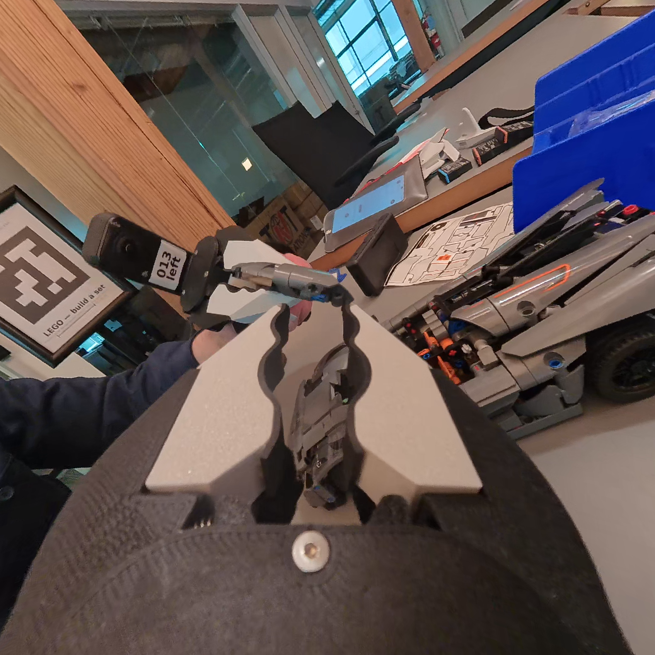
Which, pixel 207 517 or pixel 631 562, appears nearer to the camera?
pixel 207 517

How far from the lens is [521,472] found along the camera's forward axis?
6.7cm

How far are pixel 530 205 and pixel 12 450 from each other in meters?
0.58

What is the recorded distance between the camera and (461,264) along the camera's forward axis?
1.191ft

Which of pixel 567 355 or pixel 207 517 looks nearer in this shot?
pixel 207 517

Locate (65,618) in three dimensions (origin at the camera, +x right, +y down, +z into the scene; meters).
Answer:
(-0.038, 0.042, 0.042)

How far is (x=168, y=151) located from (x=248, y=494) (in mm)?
730

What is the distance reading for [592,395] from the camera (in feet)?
0.61

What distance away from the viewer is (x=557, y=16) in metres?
1.04

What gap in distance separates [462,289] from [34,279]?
0.86 metres

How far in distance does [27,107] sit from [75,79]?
9.1 cm

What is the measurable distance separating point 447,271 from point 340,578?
0.36 metres

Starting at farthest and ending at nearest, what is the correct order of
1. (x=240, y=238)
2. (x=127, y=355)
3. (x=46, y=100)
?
(x=127, y=355) → (x=46, y=100) → (x=240, y=238)

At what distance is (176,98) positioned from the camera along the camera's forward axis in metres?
3.02

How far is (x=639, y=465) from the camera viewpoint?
0.15 metres

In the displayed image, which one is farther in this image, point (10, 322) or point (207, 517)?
point (10, 322)

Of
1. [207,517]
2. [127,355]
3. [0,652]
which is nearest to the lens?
[0,652]

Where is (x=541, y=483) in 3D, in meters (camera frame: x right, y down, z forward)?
(0.044, 0.032, 0.065)

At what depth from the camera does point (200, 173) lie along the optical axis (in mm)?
3025

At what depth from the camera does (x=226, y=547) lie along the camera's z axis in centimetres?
4.8

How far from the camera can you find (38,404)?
363 millimetres

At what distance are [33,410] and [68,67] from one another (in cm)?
55.1

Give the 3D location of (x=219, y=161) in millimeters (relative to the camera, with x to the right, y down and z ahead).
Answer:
(-1118, -1708, 3214)
